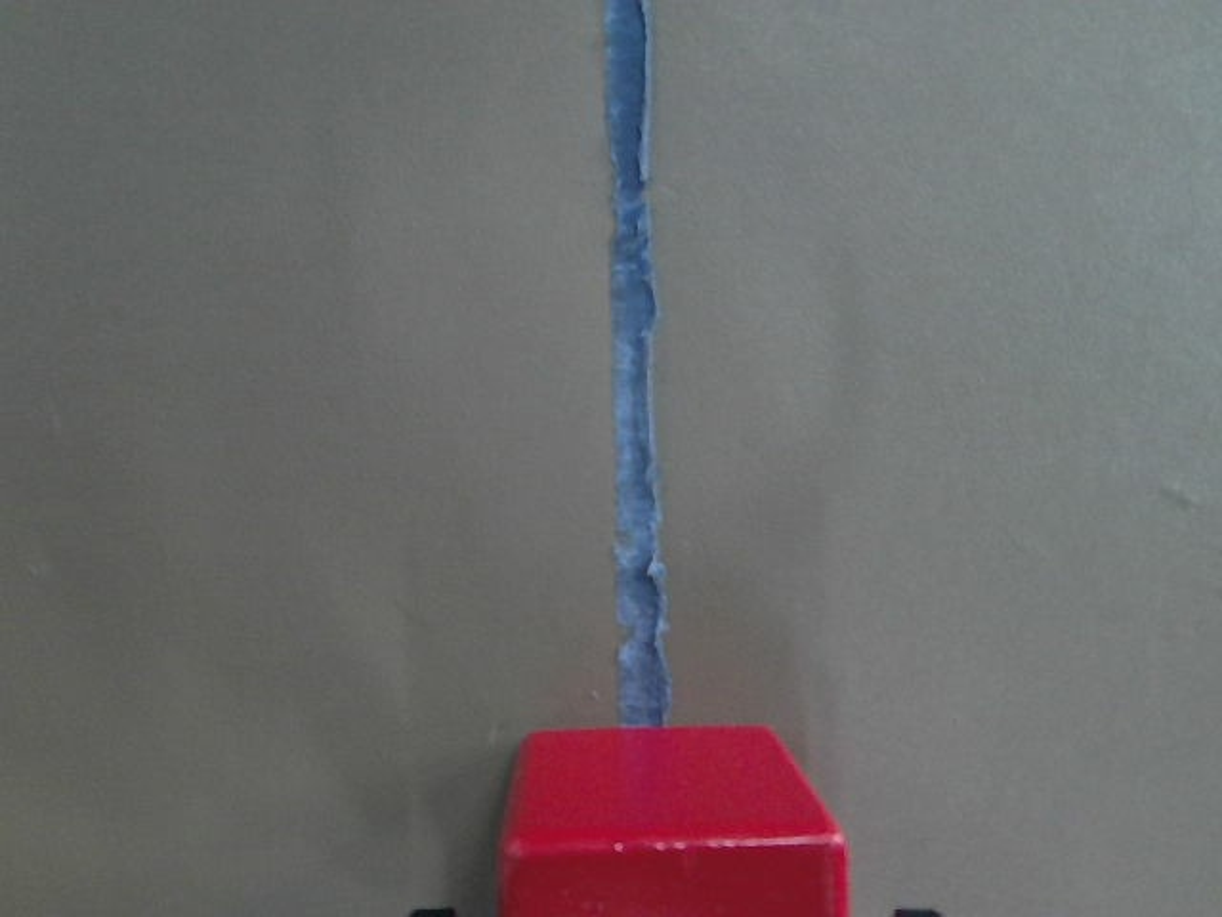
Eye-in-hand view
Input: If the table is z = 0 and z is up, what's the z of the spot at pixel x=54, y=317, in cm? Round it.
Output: 0 centimetres.
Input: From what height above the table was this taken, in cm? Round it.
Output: 17 centimetres.
